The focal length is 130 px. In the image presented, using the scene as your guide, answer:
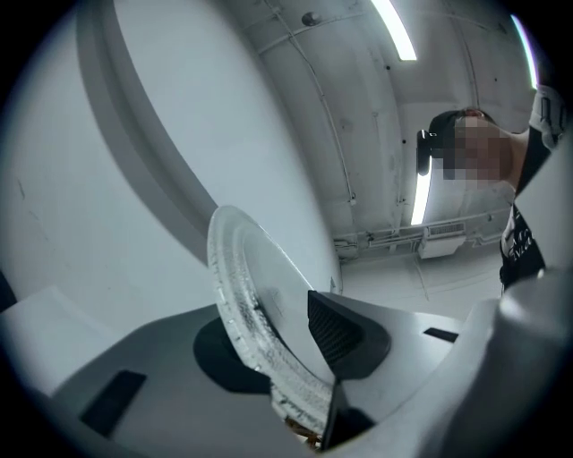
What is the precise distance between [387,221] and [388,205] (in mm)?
395

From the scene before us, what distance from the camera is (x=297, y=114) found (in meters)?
1.433

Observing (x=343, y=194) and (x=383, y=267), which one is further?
(x=383, y=267)

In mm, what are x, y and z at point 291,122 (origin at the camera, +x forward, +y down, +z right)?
(1507, -1378, 30)

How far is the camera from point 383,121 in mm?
1349

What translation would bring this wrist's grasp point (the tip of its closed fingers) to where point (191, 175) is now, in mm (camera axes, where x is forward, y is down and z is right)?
(310, -245, -371)

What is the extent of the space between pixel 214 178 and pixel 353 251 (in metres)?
3.153

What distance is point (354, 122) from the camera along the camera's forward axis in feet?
4.884

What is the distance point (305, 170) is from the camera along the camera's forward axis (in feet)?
5.568

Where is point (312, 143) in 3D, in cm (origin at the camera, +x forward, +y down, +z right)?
(166.2, -114.6, 32.5)

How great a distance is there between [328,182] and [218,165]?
1791 mm

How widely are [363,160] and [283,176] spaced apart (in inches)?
60.39

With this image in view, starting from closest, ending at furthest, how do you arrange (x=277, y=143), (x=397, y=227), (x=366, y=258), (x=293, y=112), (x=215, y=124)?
(x=215, y=124)
(x=277, y=143)
(x=293, y=112)
(x=397, y=227)
(x=366, y=258)

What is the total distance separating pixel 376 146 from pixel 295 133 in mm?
1197

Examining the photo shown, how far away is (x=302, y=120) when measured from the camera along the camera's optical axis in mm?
1480

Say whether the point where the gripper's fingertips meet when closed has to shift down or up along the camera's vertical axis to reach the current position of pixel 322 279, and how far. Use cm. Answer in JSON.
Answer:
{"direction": "down", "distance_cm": 63.5}

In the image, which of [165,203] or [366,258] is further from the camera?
[366,258]

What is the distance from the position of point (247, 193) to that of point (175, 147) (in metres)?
0.384

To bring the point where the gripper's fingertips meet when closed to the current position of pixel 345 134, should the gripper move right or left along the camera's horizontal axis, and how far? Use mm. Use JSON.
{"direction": "right", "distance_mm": 794}

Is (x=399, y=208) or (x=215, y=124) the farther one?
(x=399, y=208)

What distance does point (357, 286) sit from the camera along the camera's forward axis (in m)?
2.705

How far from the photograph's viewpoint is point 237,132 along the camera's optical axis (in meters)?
0.637

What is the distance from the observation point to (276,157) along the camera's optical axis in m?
1.009

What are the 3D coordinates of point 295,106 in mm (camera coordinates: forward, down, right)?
(1373, -1524, 86)

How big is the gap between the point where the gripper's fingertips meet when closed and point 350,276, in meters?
3.377

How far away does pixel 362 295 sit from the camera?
2521 millimetres

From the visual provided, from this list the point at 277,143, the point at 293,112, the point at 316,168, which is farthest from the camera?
the point at 316,168
